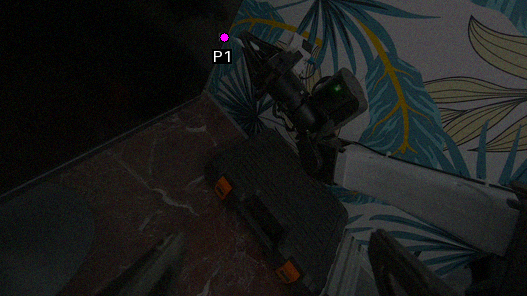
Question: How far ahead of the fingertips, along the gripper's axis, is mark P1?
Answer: 12.1 inches

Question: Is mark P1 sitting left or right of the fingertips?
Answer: left

